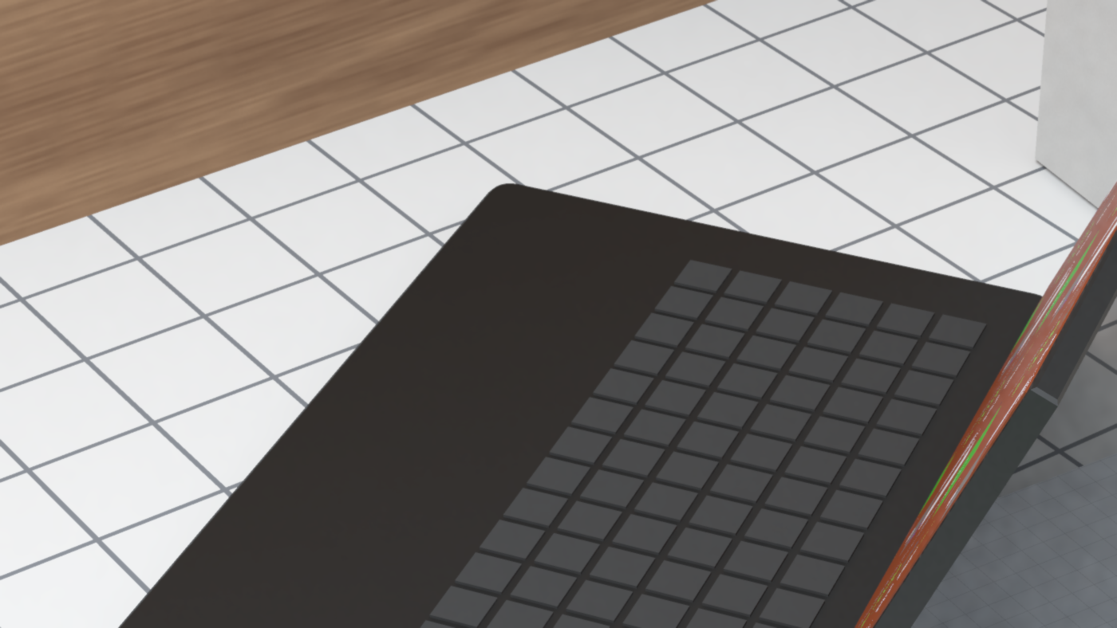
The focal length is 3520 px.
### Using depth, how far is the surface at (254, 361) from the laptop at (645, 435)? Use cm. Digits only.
15.4

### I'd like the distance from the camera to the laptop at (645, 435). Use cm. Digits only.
117.4

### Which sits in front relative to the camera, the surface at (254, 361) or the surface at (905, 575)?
surface at (905, 575)

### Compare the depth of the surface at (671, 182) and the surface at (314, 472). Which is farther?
surface at (671, 182)

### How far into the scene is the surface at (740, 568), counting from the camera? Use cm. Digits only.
111.2

